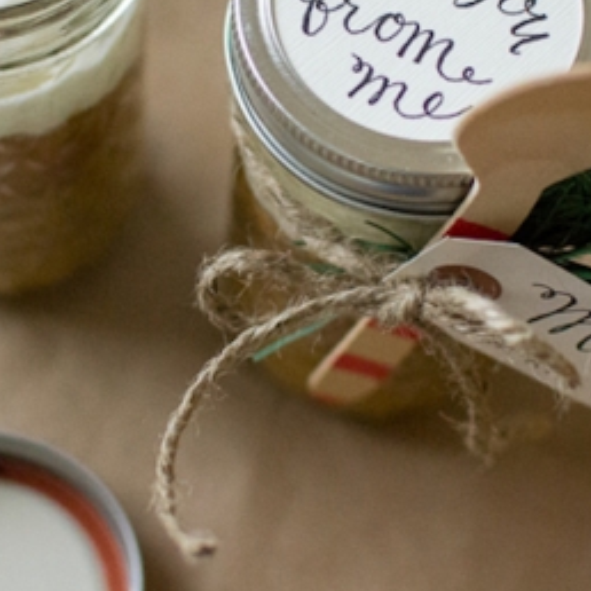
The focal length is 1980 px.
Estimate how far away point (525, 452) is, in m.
0.45
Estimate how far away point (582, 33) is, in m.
0.36
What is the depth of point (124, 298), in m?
0.47
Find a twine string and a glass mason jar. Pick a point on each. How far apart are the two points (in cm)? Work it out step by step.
Twine string: at (326, 303), depth ~ 36.8 cm
Glass mason jar: at (390, 62), depth ~ 36.3 cm
Difference across the image ~ 4.6 cm
Depth difference = 36.8 - 36.3 = 0.5 cm
Distance = sqrt(difference across the image**2 + depth difference**2) = sqrt(4.6**2 + 0.5**2) = 4.6 cm
